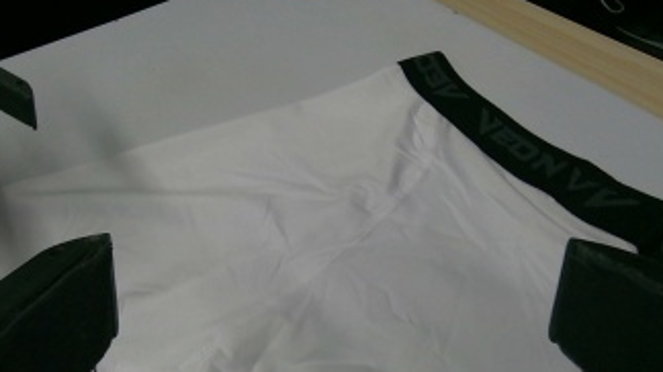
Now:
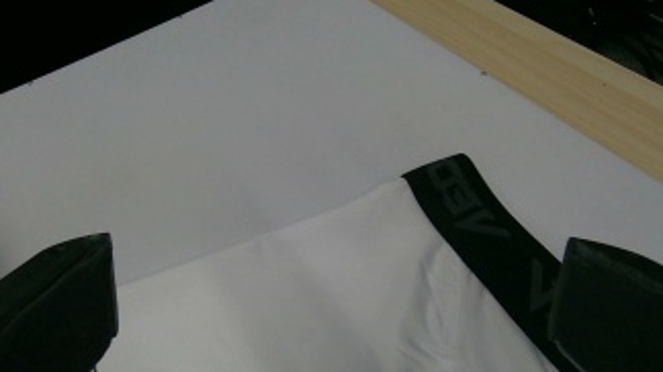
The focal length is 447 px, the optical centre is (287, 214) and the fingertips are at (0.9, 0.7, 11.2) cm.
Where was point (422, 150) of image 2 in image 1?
[410, 53]
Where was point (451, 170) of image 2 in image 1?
[430, 61]
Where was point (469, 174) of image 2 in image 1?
[443, 64]
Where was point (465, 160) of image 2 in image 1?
[440, 55]
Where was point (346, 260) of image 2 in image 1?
[358, 110]
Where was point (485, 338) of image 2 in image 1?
[451, 147]
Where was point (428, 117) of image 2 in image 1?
[415, 35]
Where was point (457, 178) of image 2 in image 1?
[434, 66]
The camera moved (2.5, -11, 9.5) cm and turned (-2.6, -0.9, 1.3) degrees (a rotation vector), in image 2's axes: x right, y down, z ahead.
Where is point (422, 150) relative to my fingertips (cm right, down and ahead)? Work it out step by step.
In image 1: (410, 53)
Lens distortion: small
With the camera's turn undone = (410, 53) rotated by (2.6, 0.9, -1.3) degrees = (416, 26)
Parallax in y = 26 - 150 = -124 px
Pixels from centre = 26 - 214 = -188 px
Depth = (focal length × move down - pixels from centre × move ahead) / parallax = (447 × (-11) - (-188) × 9.5) / (-124) = (-4917 - (-1786)) / (-124) = -3131 / (-124) = 25.2 cm
Right of the camera = (x - centre x) × depth / focal length = (422 - 287) × 25.2 / 447 = 7.6 cm
Down from the camera = (y - centre y) × depth / focal length = (150 - 214) × 25.2 / 447 = -3.6 cm
Offset = (right, down, depth) - fingertips = (7.6, -3.6, 25.2) - (0.9, 0.7, 11.2) = (6.7, -4.3, 14.0) cm
Between the fingers? no
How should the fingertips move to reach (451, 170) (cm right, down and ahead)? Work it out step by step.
In image 1: (430, 61)
Lens distortion: small
With the camera's turn undone = (430, 61) rotated by (2.6, 0.9, -1.3) degrees = (436, 34)
Parallax in y = 34 - 170 = -136 px
Pixels from centre = 34 - 214 = -180 px
Depth = (focal length × move down - pixels from centre × move ahead) / parallax = (447 × (-11) - (-180) × 9.5) / (-136) = (-4917 - (-1710)) / (-136) = -3207 / (-136) = 23.6 cm
Right of the camera = (x - centre x) × depth / focal length = (451 - 287) × 23.6 / 447 = 8.7 cm
Down from the camera = (y - centre y) × depth / focal length = (170 - 214) × 23.6 / 447 = -2.3 cm
Offset = (right, down, depth) - fingertips = (8.7, -2.3, 23.6) - (0.9, 0.7, 11.2) = (7.8, -3.0, 12.4) cm
Between the fingers? no
